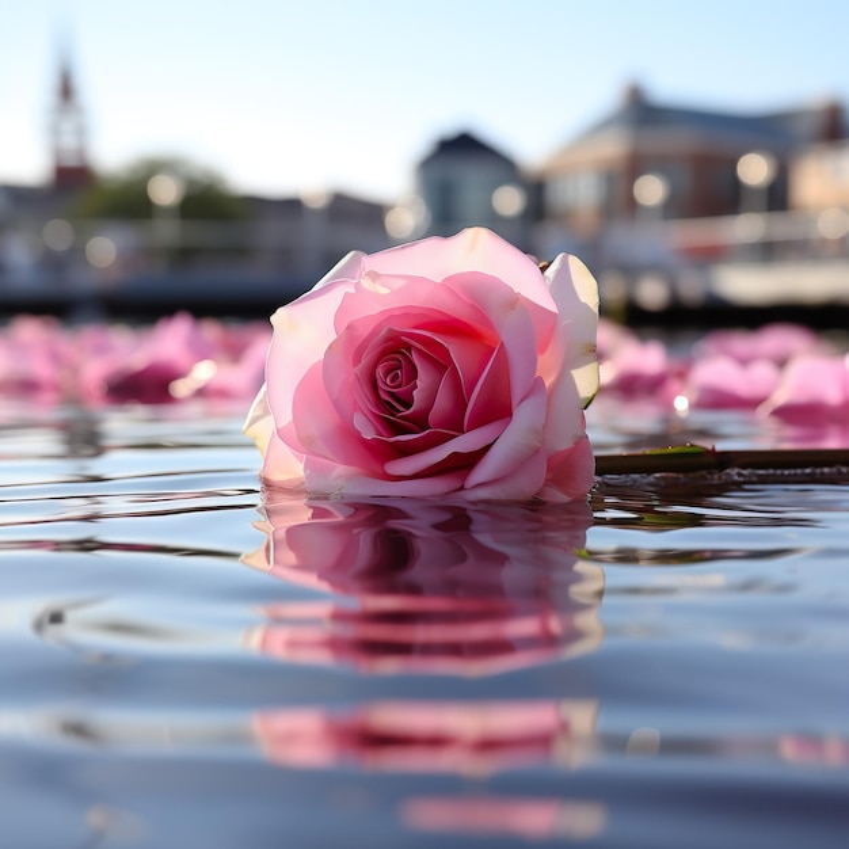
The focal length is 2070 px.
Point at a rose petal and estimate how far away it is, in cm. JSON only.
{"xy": [577, 320], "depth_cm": 52.4}
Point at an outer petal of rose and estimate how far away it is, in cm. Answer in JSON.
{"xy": [465, 258], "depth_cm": 52.2}
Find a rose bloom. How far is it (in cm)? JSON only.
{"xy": [433, 374], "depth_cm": 52.0}
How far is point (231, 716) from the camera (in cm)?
35.8
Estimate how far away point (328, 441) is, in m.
0.533
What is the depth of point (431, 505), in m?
0.554
